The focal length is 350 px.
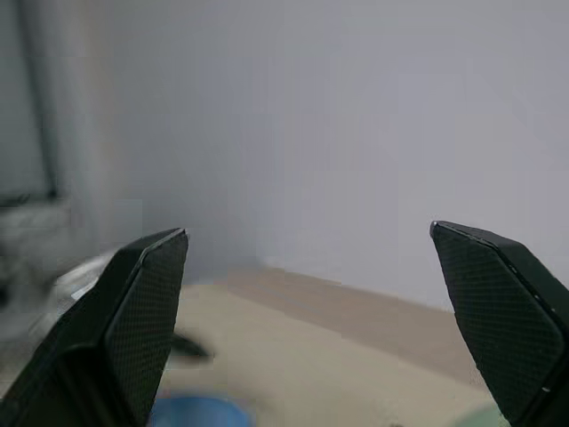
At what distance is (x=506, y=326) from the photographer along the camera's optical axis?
69mm

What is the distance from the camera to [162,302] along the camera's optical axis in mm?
80

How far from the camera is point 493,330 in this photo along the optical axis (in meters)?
0.07

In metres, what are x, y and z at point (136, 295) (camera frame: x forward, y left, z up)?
(0.066, 0.027, -0.016)

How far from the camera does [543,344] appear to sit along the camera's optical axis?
60 millimetres

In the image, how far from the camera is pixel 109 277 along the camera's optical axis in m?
0.07

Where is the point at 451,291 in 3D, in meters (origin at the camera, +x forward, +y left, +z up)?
(0.095, -0.047, -0.022)

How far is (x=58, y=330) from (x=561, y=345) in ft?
0.28

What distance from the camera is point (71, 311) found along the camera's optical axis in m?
0.06

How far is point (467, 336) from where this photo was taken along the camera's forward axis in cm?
8.6

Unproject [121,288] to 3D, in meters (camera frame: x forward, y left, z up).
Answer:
(0.064, 0.029, -0.014)

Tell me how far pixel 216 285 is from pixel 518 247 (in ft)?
2.76

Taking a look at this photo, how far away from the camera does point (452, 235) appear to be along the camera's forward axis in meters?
0.09

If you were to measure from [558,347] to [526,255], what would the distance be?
0.02m

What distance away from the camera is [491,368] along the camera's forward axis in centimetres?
7.5

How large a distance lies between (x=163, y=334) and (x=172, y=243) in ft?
0.07
